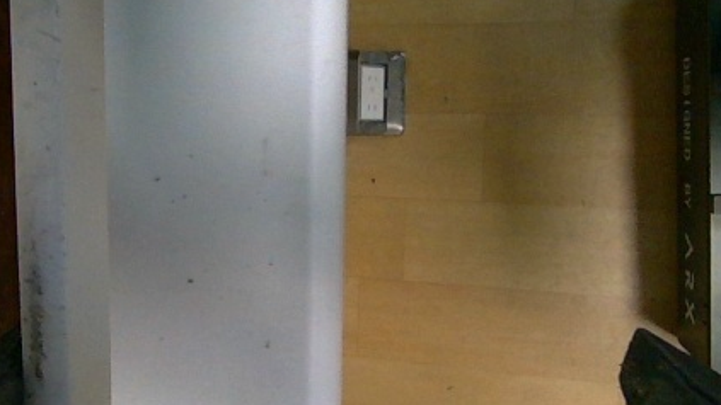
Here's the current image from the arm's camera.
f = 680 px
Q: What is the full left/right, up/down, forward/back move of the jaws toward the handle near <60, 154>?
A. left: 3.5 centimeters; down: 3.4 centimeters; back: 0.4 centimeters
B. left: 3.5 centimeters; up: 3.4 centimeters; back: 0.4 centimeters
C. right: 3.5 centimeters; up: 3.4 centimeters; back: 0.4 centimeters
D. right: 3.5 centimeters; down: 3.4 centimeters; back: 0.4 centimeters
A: B.
